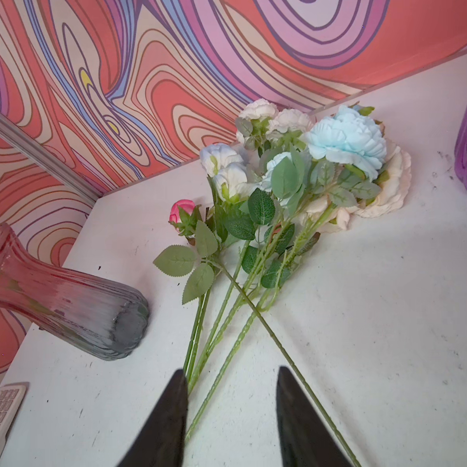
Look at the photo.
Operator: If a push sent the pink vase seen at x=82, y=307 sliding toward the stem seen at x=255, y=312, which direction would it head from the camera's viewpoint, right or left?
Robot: right
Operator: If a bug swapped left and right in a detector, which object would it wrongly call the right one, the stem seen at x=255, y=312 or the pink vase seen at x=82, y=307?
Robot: the pink vase
